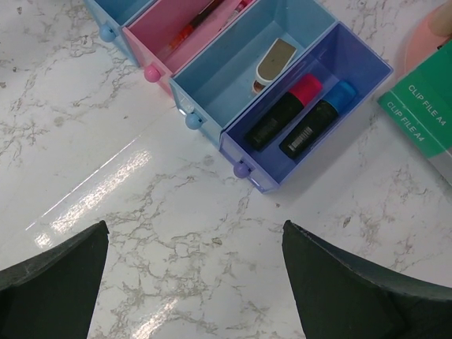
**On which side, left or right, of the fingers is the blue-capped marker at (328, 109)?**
Right

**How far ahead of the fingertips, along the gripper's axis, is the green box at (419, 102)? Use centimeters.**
19.3 cm

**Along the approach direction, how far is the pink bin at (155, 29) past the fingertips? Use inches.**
11.0 in

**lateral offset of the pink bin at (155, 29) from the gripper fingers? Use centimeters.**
Left: 4.5 cm

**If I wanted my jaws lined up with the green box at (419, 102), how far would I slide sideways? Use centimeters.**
Right: 23.3 cm

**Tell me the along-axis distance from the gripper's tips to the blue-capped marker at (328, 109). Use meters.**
0.213 m

